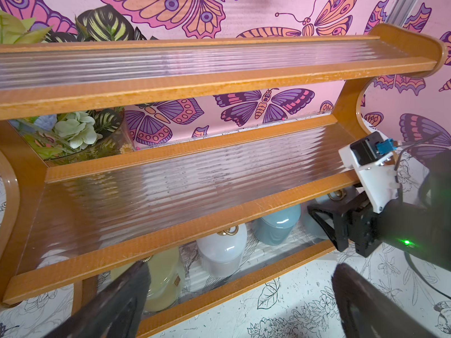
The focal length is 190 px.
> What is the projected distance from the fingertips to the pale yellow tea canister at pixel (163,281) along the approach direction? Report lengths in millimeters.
81 millimeters
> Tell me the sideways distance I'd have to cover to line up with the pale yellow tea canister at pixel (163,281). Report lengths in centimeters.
left by 9.4 centimeters
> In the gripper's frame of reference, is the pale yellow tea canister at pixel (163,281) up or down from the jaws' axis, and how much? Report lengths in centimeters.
down by 12.9 centimeters
